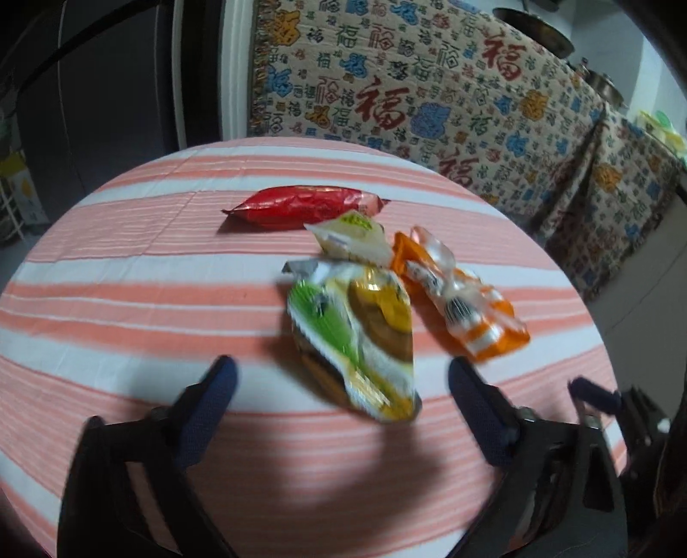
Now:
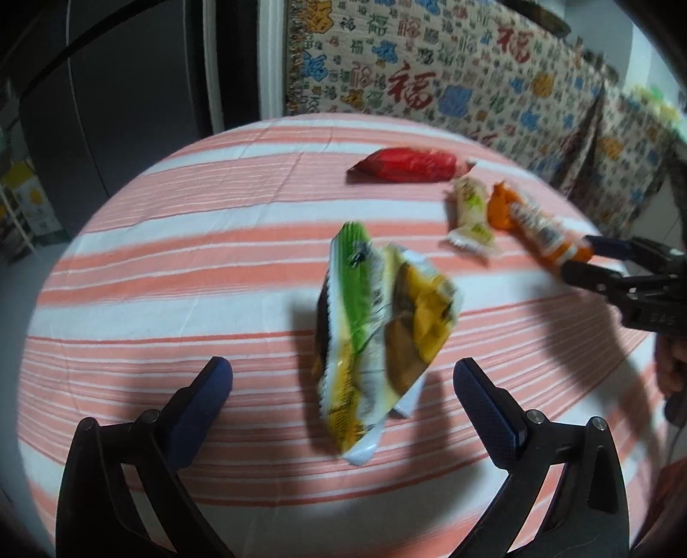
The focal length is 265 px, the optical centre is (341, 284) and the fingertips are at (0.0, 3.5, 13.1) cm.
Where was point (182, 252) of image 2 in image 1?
[68, 300]
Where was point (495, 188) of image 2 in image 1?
[396, 237]
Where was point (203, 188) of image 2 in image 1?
[105, 231]
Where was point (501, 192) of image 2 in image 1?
[400, 243]
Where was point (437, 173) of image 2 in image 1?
[330, 216]
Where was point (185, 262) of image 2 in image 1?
[67, 310]
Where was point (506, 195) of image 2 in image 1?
[405, 249]
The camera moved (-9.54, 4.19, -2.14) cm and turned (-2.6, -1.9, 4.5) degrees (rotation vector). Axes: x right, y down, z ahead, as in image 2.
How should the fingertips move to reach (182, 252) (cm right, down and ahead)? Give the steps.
In image 1: (68, 300)
Lens distortion: too large to triangulate
Depth by eye ≈ 14.4 cm
Right of the camera ≈ -9.9 cm
Down from the camera ≈ -2.0 cm
From the fingertips = (right, down, depth) − fingertips = (-9.9, -2.0, 14.4) − (0.0, 3.5, 13.1) = (-9.9, -5.5, 1.3) cm
Between the fingers? no
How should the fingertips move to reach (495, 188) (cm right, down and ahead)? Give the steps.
In image 1: (396, 237)
Lens distortion: too large to triangulate
Depth by eye ≈ 18.8 cm
Right of the camera ≈ 13.2 cm
Down from the camera ≈ -8.3 cm
From the fingertips = (right, down, depth) − fingertips = (13.2, -8.3, 18.8) − (0.0, 3.5, 13.1) = (13.2, -11.8, 5.7) cm
Between the fingers? no
